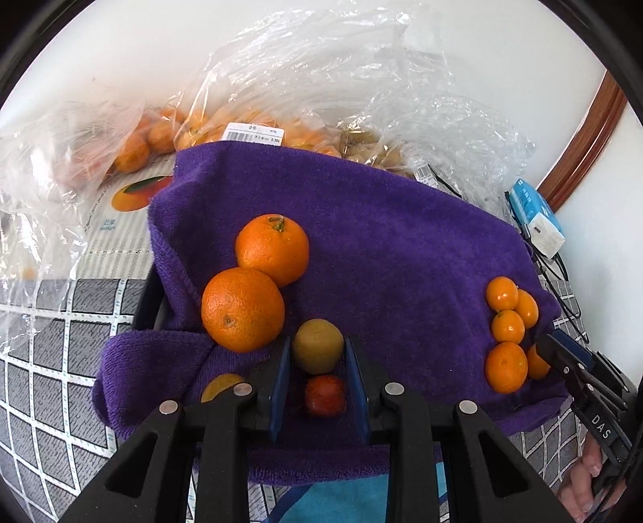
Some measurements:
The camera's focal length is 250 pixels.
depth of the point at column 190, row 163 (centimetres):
14.5
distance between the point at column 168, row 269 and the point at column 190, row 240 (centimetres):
2.6
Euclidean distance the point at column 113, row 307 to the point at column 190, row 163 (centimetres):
10.9
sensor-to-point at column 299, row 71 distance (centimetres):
18.3
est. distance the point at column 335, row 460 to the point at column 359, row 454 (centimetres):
1.2
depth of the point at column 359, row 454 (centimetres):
8.5
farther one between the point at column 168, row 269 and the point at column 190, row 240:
point at column 190, row 240
